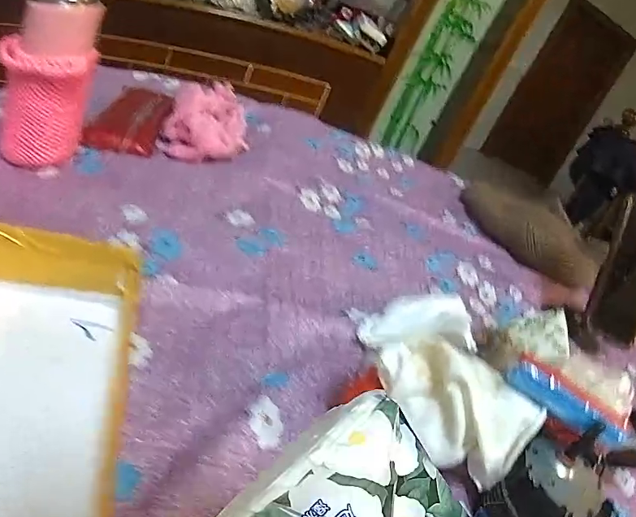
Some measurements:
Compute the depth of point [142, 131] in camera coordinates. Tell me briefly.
The z-distance from the camera to point [142, 131] is 18.9 inches.

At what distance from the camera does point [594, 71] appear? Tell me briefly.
The range from the camera to point [594, 71] is 159.4 inches.

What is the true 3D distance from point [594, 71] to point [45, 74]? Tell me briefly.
Measured in 3D, the distance from point [594, 71] to point [45, 74] is 194.1 inches.

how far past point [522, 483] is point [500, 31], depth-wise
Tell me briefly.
Taking point [522, 483] as the reference, point [500, 31] is farther away by 39.9 inches.

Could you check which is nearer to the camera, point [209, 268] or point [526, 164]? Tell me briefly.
Between point [209, 268] and point [526, 164], the one that comes first in depth is point [209, 268].

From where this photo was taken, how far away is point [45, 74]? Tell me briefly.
From the viewpoint of this photo, point [45, 74] is 13.4 inches away.

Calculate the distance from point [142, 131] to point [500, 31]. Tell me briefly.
Going straight from point [142, 131] to point [500, 31] covers 44.3 inches.

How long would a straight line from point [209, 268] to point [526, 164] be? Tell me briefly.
Going straight from point [209, 268] to point [526, 164] covers 190.8 inches.

